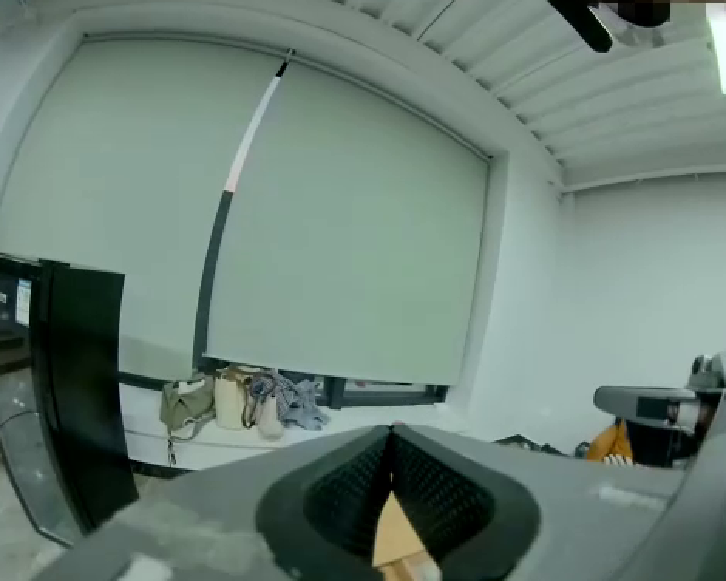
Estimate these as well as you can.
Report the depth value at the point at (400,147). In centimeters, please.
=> 134.3 centimeters
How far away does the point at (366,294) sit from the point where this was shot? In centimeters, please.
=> 133.7 centimeters
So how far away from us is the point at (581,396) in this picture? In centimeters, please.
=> 134.9 centimeters
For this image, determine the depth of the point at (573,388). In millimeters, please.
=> 1421 millimeters
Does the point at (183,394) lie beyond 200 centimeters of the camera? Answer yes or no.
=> no
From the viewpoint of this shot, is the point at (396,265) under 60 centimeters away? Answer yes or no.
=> no
